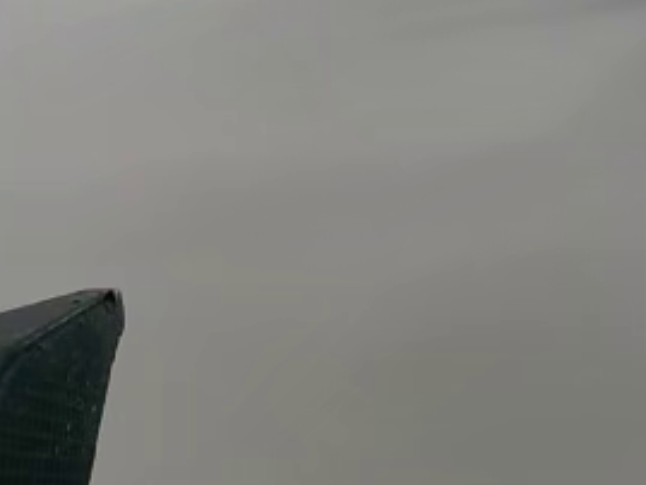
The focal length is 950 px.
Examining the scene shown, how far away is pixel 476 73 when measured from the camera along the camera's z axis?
0.38 meters

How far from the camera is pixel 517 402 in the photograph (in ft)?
0.79

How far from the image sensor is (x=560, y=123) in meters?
0.34

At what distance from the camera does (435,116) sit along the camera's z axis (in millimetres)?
358

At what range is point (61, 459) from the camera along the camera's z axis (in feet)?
0.28

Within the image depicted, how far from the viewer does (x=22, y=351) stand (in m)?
0.08

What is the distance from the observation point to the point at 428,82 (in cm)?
37.9

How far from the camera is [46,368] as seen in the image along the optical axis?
0.08 m

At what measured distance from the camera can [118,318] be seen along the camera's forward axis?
0.343 ft
